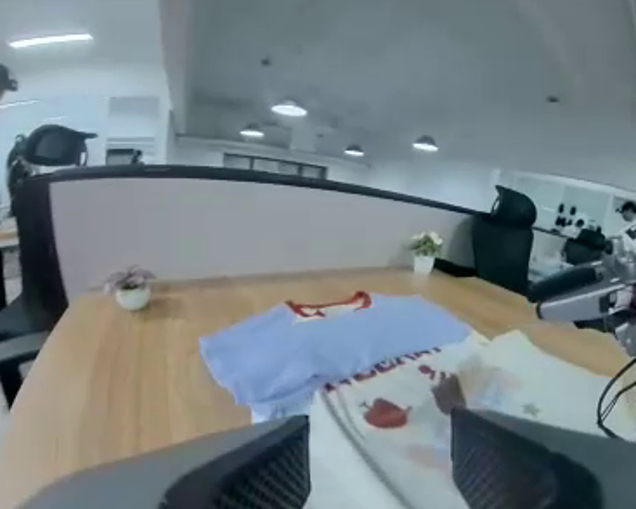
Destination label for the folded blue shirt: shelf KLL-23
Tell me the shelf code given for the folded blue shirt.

The folded blue shirt should go to shelf KLL-23.

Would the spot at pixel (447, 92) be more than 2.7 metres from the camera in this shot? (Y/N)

Y

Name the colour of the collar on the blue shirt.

Red

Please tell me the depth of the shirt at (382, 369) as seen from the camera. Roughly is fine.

0.3 metres

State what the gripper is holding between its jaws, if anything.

Nothing is clearly held

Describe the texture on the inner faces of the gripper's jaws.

The inner faces of the jaws have a dark, grid-like textured pattern.

